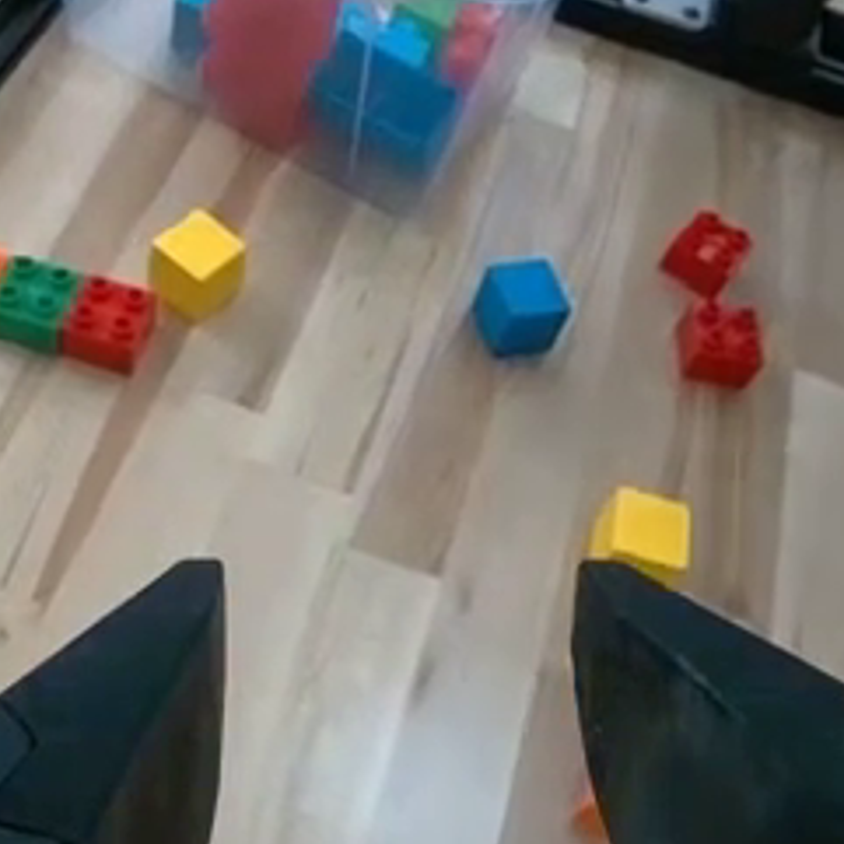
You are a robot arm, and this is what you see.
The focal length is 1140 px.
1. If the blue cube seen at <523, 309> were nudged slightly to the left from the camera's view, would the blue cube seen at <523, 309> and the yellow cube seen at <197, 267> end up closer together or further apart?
closer together
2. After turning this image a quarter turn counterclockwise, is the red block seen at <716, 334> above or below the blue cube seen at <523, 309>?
above
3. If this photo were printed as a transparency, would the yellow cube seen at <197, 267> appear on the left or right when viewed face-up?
left
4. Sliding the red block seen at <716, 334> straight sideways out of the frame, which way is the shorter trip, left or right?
right
